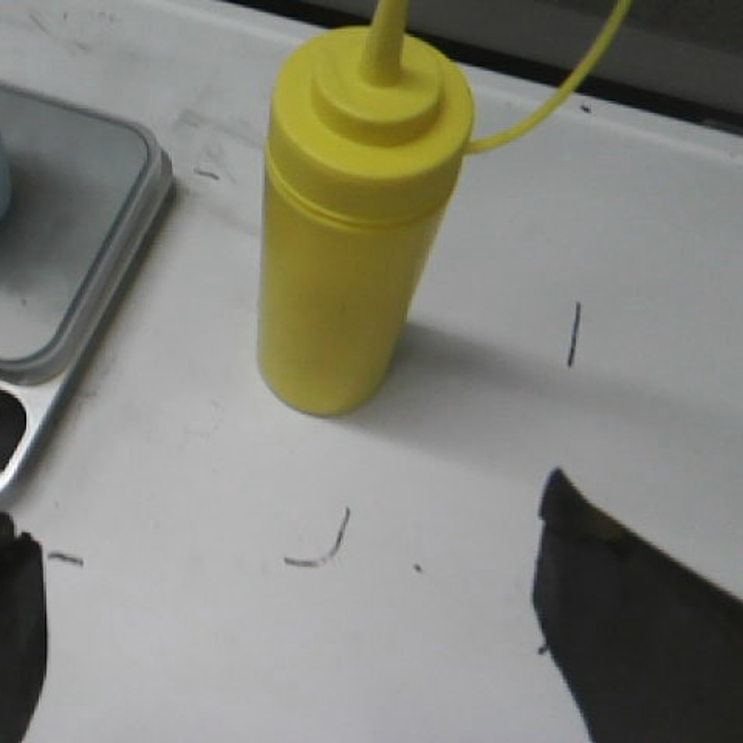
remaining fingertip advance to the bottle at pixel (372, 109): 126 mm
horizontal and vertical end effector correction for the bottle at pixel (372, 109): 25 mm right, 60 mm up
